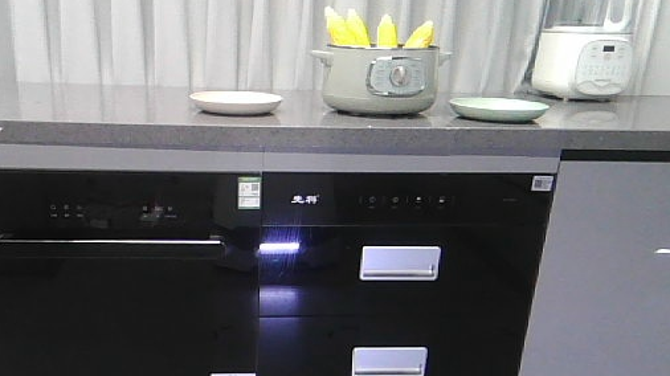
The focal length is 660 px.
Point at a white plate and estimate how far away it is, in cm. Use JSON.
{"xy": [237, 102], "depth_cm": 130.9}
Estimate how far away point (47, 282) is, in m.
1.318
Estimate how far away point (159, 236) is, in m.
1.307
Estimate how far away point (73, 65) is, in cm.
178.0
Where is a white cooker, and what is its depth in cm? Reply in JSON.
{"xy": [581, 57], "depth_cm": 163.1}
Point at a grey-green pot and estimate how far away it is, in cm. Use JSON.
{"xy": [379, 81], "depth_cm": 129.7}
